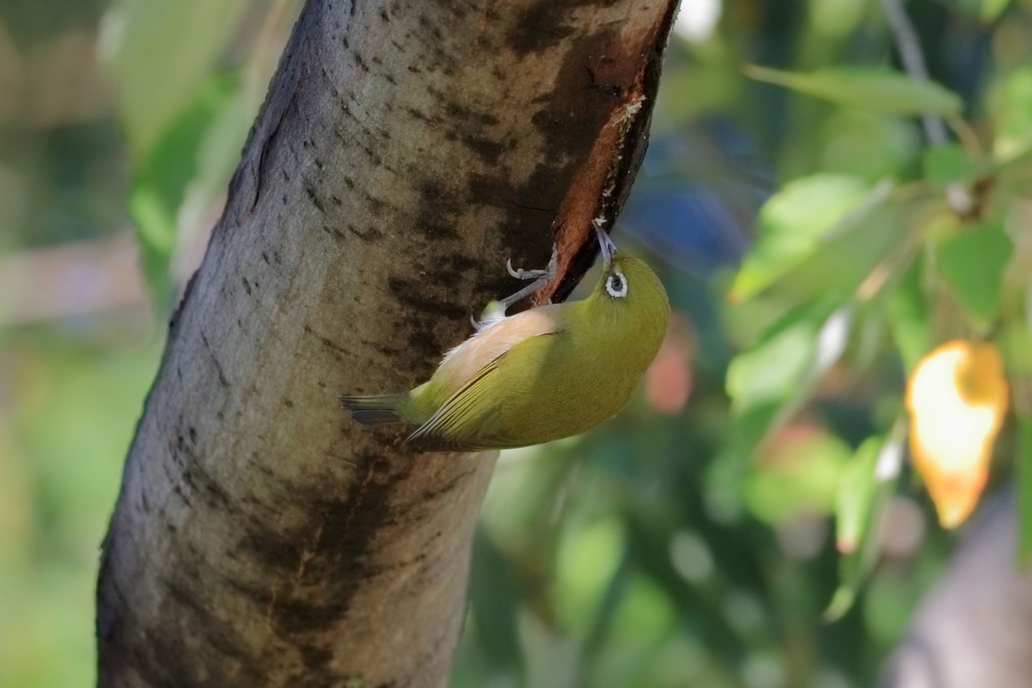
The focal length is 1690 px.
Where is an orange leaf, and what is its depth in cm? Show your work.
Position in the image: (956, 423)
Edges: (948, 526), (962, 340)
Span in pixels = √((962 − 948)² + (526 − 340)²) = 187 px
True span ≈ 6.0 cm
Distance from the camera = focal length × true span ÷ span in pixels = 1690 × 6.0 ÷ 187 = 54.2 cm
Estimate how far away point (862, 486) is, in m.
0.575
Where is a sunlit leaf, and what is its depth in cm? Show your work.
Position in the image: (865, 90)
Edges: (745, 71), (962, 102)
Span in pixels = √((962 − 745)² + (102 − 71)²) = 219 px
True span ≈ 6.9 cm
Distance from the camera = focal length × true span ÷ span in pixels = 1690 × 6.9 ÷ 219 = 53.2 cm
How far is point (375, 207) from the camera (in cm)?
41.0
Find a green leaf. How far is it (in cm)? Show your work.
Position in the image: (185, 174)
Edges: (143, 273), (230, 73)
Span in pixels = √((230 − 143)² + (273 − 73)²) = 218 px
True span ≈ 7.3 cm
Distance from the camera = focal length × true span ÷ span in pixels = 1690 × 7.3 ÷ 218 = 56.6 cm
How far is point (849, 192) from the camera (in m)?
0.558
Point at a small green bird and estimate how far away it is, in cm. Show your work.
Position in the image: (535, 366)
Edges: (359, 422), (665, 301)
Span in pixels = √((665 − 359)² + (422 − 301)²) = 329 px
True span ≈ 10.8 cm
Distance from the camera = focal length × true span ÷ span in pixels = 1690 × 10.8 ÷ 329 = 55.5 cm
